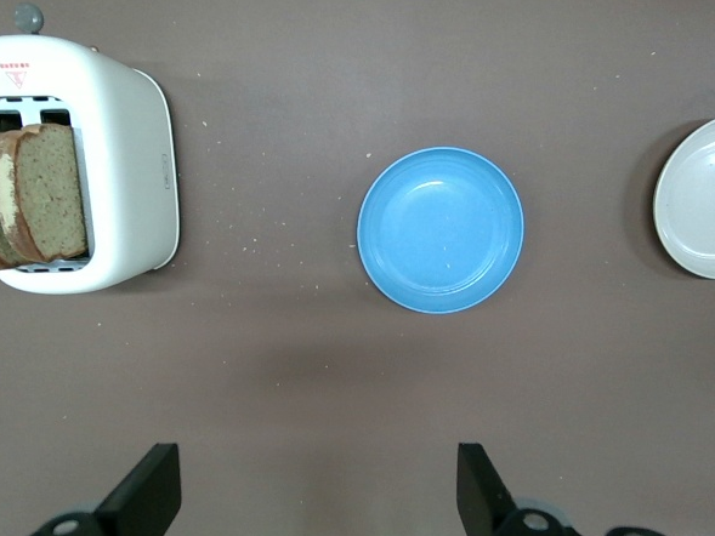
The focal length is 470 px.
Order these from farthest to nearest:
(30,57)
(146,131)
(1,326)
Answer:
(1,326) > (146,131) > (30,57)

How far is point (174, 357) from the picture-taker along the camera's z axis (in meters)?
0.60

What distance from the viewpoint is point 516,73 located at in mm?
551

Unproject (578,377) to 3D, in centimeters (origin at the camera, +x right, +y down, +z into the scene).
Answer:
(29.3, 14.6, 62.4)

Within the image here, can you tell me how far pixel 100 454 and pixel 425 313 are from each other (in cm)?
47.9

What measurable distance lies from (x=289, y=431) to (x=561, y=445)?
373 millimetres

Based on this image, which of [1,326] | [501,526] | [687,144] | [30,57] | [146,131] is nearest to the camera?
[501,526]

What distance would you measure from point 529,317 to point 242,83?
0.46m

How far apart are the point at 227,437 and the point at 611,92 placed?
648 mm

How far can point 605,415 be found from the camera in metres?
0.64

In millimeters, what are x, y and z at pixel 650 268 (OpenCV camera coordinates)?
(371, 1, 598)

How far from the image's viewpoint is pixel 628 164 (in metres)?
0.57

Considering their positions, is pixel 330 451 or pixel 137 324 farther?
pixel 330 451

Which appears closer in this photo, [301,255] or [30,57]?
[30,57]

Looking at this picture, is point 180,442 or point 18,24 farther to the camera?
point 180,442

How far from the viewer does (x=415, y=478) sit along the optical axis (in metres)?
0.65

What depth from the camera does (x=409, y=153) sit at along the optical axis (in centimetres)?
56.4

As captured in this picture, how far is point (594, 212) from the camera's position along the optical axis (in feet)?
1.92

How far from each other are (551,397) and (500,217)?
0.26m

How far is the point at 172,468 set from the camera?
14.4 centimetres

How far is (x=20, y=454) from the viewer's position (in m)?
0.62

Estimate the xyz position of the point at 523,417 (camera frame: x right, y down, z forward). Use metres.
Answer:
(0.224, 0.203, 0.633)

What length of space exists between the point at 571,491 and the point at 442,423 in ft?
0.70
